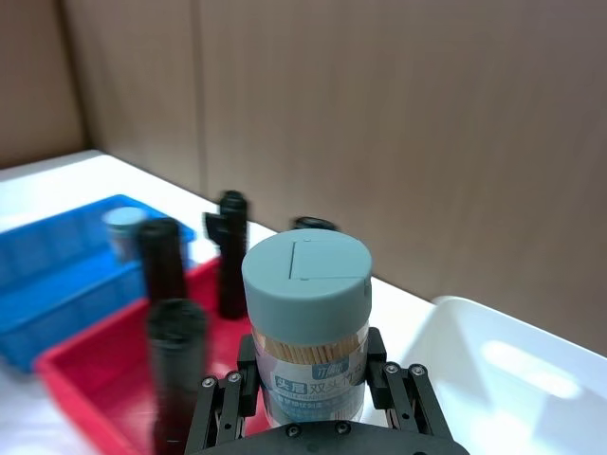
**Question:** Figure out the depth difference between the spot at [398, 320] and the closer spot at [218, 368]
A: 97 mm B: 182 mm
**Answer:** A

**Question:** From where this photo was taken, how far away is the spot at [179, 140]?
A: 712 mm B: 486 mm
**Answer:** A

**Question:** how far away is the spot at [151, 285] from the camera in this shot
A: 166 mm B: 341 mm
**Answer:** B

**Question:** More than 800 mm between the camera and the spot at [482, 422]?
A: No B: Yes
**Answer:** A

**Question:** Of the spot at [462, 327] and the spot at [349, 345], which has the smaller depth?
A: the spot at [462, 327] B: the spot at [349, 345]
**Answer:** B

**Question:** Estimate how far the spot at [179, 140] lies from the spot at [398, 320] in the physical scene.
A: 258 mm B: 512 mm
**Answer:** B

